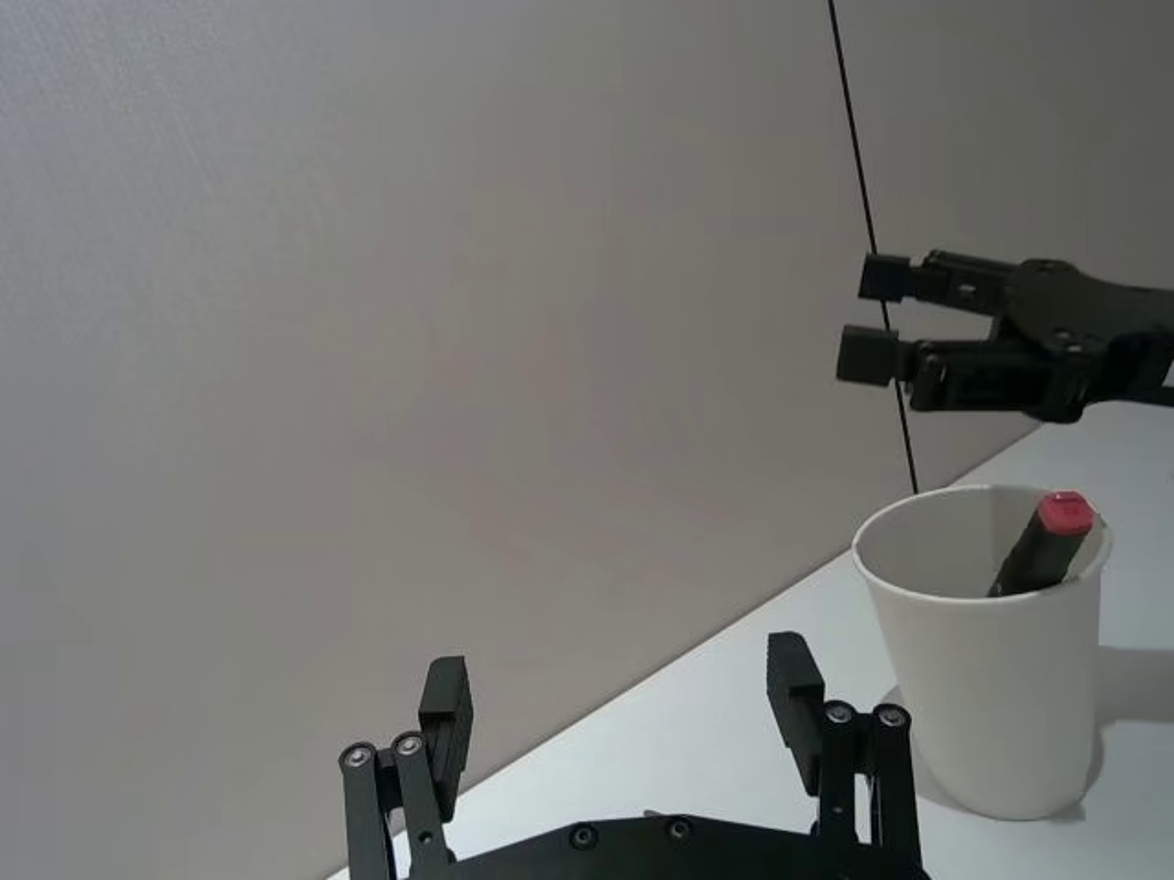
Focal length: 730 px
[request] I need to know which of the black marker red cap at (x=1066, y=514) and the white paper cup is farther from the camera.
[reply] The white paper cup
